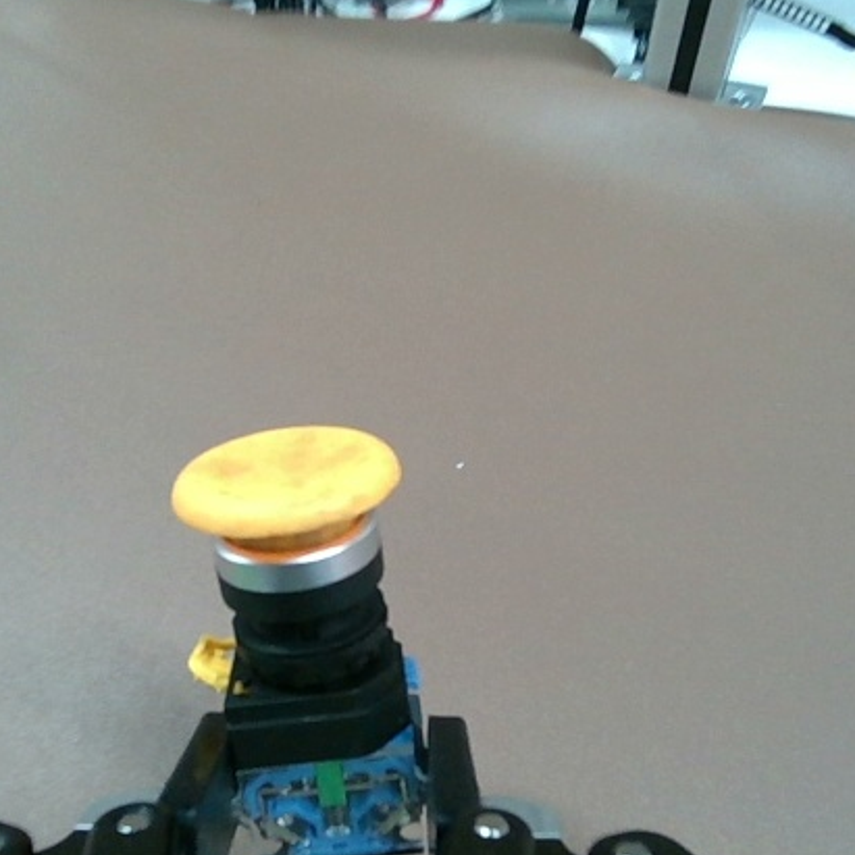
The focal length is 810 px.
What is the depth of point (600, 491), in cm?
27.8
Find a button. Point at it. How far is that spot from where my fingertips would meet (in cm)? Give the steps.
Where the fingertips would meet: pixel (332, 794), depth ≈ 16.4 cm
Button: pixel (288, 487), depth ≈ 12.6 cm
Forward = object depth - fingertip depth = 12.6 - 16.4 = -3.8 cm
Right of the fingertips ≈ -0.4 cm
Down from the fingertips ≈ -6.3 cm
Straight-line distance = √(forward² + right² + down²) = √((-3.8)² + (-0.4)² + (-6.3)²) = 7.4 cm
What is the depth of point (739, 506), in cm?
27.1
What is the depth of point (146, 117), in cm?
44.4
